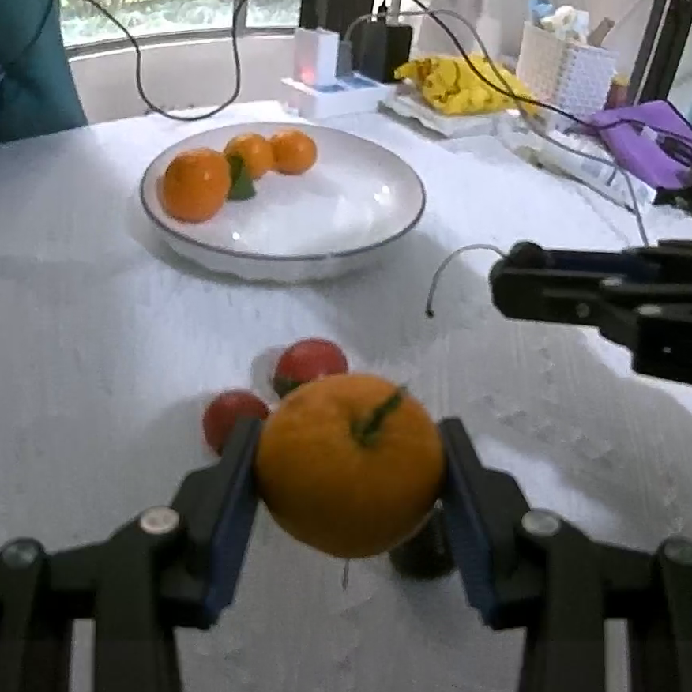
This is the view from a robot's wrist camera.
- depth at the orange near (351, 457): 9 centimeters
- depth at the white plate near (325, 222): 30 centimeters
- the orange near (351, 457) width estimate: 4 centimeters
